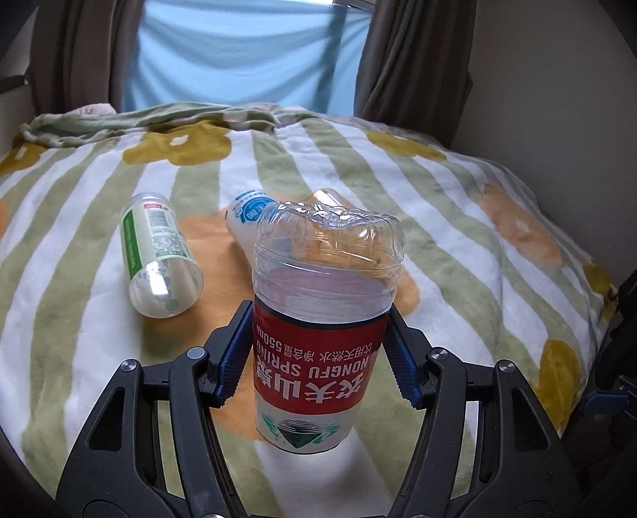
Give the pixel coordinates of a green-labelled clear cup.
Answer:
[159, 255]

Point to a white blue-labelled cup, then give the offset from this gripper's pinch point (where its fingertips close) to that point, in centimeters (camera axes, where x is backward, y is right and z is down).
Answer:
(247,219), offset (-7.8, -6.3, -5.7)

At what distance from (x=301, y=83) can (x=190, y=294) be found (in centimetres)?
112.0

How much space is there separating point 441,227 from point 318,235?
1.134 feet

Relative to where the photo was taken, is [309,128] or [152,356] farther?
[309,128]

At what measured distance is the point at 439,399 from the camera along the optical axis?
5.2 cm

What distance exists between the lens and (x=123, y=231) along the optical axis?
160mm

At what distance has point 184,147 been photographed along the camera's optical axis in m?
0.415

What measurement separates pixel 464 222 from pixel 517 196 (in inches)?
14.80

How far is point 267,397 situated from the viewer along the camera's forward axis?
8.8 cm

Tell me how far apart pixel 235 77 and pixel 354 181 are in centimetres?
85.8

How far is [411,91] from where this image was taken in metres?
0.940

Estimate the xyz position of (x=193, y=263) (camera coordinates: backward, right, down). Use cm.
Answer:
(-16.1, -9.1, 1.3)

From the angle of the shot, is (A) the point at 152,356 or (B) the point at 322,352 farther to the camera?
(A) the point at 152,356

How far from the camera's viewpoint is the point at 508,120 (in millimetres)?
753

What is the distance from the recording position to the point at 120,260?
0.190 meters

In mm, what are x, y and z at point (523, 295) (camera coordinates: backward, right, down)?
(-258, 295, 73)

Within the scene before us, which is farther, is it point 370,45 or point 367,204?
point 370,45

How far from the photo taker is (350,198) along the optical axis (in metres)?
0.366

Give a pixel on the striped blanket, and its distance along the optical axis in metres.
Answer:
(458, 223), 0.375 metres
